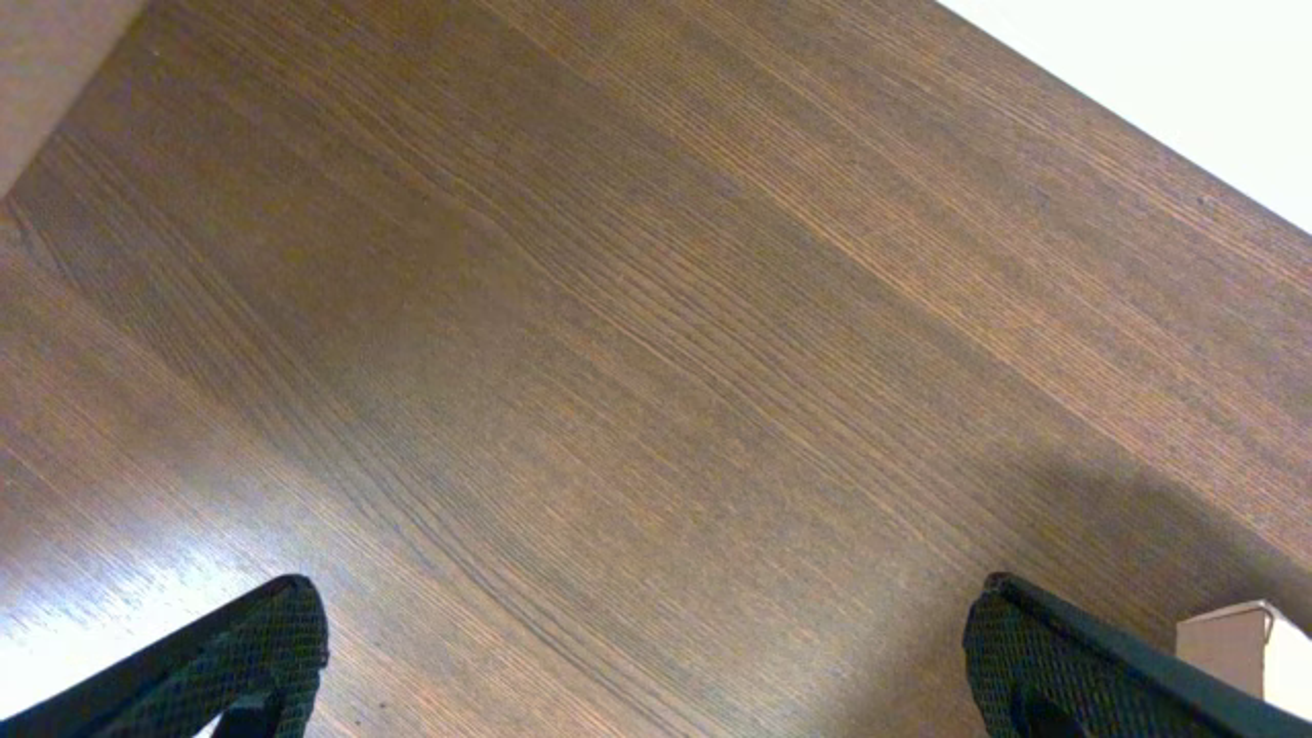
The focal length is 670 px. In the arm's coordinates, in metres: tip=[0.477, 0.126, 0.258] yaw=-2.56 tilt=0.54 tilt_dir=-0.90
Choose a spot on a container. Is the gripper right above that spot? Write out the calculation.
Container: pixel (1243, 646)
Where the gripper would land: (683, 474)
Error right in the image ≈ 0.269 m
Error up in the image ≈ -0.077 m
Image right, in the arm's axes = (cos(yaw), sin(yaw)) = (cos(-2.56), sin(-2.56)) = (-0.836, -0.549)
Image up, in the arm's axes = (-sin(yaw), cos(yaw)) = (0.549, -0.836)
Move = error right × image right + error up × image up = 0.269 × (-0.836, -0.549) + (-0.077) × (0.549, -0.836) = (-0.267, -0.083) m
New position = tip + move = (0.477, 0.126) + (-0.267, -0.083) = (0.210, 0.043) m
Length of the move = √((-0.267)² + (-0.083)²) = 0.280 m
Lined up (within 0.02 m)? 0.280 ≥ 0.02, so no
